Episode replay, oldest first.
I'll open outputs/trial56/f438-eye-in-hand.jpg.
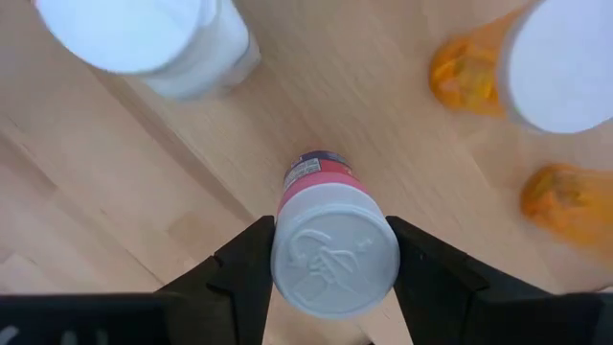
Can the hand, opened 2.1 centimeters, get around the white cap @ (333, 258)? No.
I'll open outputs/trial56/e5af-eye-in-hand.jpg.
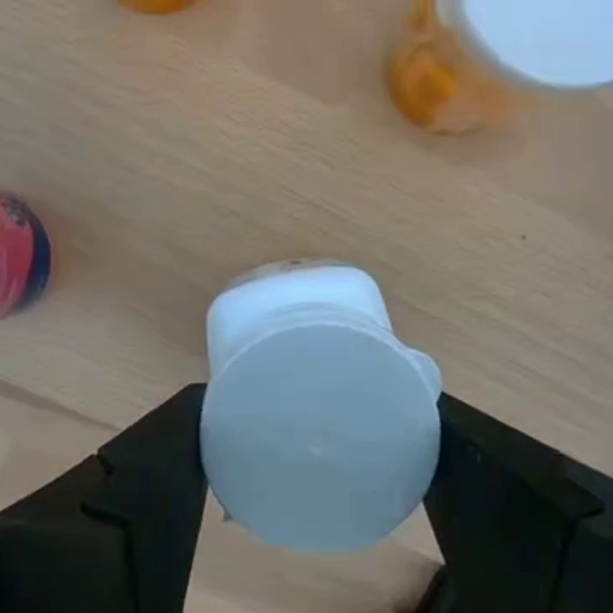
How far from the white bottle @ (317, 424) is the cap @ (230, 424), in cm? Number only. 1.4
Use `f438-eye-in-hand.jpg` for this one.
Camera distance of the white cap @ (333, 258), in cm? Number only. 8.8
